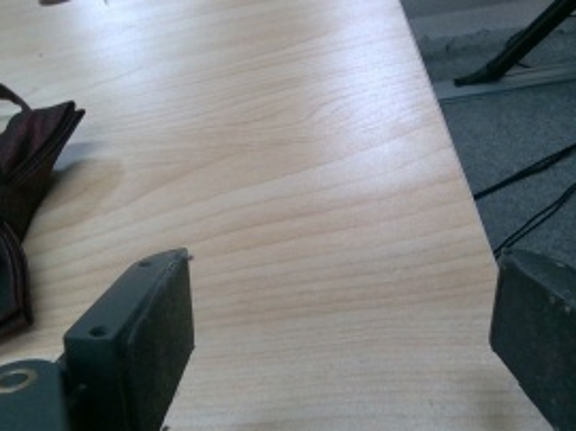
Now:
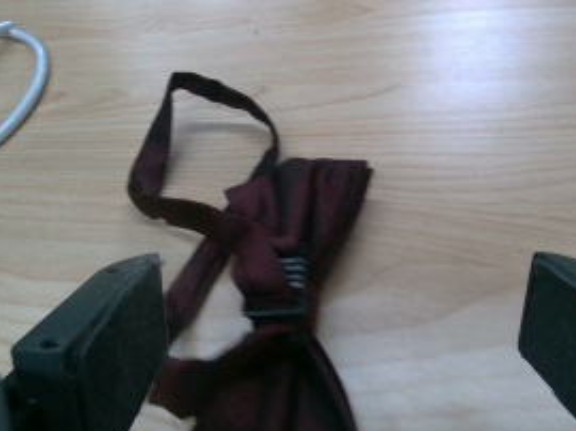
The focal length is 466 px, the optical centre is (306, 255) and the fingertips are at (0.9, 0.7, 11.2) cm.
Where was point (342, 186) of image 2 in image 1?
[55, 124]
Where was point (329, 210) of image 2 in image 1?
[42, 139]
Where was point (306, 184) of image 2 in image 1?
[21, 126]
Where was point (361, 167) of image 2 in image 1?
[72, 108]
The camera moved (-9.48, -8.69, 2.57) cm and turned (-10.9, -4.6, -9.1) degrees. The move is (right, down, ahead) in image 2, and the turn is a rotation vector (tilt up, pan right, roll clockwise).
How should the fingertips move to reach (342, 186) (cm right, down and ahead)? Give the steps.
Same point in image 1: (55, 124)
Lens distortion: small
Without the rotation = (55, 124) rotated by (10.9, 4.6, 9.1) degrees = (115, -9)
Parallax in x = 115 - 342 = -227 px
Pixels from centre = 115 - 306 = -191 px
Depth = (focal length · move right - pixels from centre · move ahead) / parallax = (466 · (-9.48) - (-191) · 2.57) / (-227) = (-4417.68 - (-490.87)) / (-227) = -3926.81 / (-227) = 17.3 cm
Right of the camera = (x - centre x) · depth / focal length = (342 - 306) · 17.3 / 466 = 1.3 cm
Down from the camera = (y - centre y) · depth / focal length = (186 - 255) · 17.3 / 466 = -2.6 cm
Offset = (right, down, depth) - fingertips = (1.3, -2.6, 17.3) - (0.9, 0.7, 11.2) = (0.4, -3.3, 6.1) cm
Is that point where the fingertips would close? no
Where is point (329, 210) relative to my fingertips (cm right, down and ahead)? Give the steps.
Same point in image 1: (42, 139)
Lens distortion: small
Without the rotation = (42, 139) rotated by (10.9, 4.6, 9.1) degrees = (101, 6)
Parallax in x = 101 - 329 = -228 px
Pixels from centre = 101 - 306 = -205 px
Depth = (focal length · move right - pixels from centre · move ahead) / parallax = (466 · (-9.48) - (-205) · 2.57) / (-228) = (-4417.68 - (-526.85)) / (-228) = -3890.83 / (-228) = 17.1 cm
Right of the camera = (x - centre x) · depth / focal length = (329 - 306) · 17.1 / 466 = 0.8 cm
Down from the camera = (y - centre y) · depth / focal length = (210 - 255) · 17.1 / 466 = -1.7 cm
Offset = (right, down, depth) - fingertips = (0.8, -1.7, 17.1) - (0.9, 0.7, 11.2) = (-0.1, -2.4, 5.9) cm
Is that point where the fingertips would close? no
